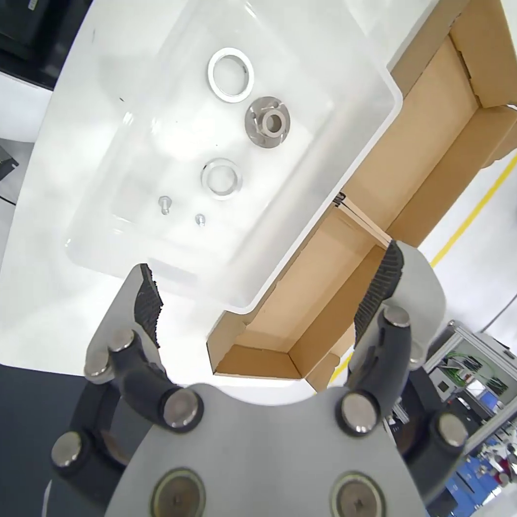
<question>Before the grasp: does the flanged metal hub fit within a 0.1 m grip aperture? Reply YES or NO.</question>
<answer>YES</answer>
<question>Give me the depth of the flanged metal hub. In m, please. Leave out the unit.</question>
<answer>0.264</answer>
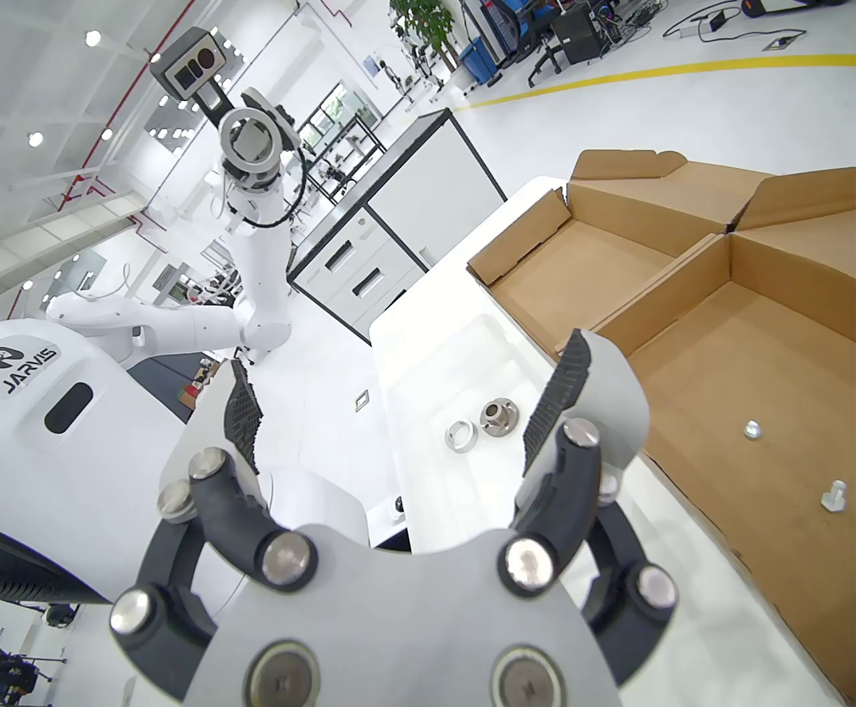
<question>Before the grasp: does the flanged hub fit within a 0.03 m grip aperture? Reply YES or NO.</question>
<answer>NO</answer>
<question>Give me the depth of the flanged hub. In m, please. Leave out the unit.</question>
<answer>0.422</answer>
